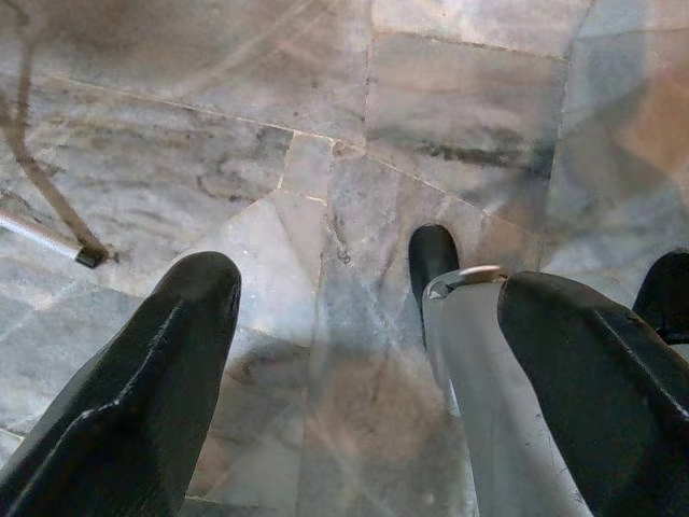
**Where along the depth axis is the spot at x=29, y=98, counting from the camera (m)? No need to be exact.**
About 0.72m.

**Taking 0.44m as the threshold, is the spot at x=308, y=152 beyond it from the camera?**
Yep.

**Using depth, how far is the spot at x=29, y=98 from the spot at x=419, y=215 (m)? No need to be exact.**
It's about 0.68m.

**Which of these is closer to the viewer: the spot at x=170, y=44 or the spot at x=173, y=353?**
The spot at x=173, y=353 is the nearer one.

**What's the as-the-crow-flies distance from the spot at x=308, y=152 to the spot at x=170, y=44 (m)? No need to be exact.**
About 0.28m.

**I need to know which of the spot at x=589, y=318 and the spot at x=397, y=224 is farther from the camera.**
I think the spot at x=397, y=224.

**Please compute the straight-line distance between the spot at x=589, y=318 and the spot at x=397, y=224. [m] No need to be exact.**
It comes to 0.58m.

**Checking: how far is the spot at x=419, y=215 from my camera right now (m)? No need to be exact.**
Its depth is about 0.64m.

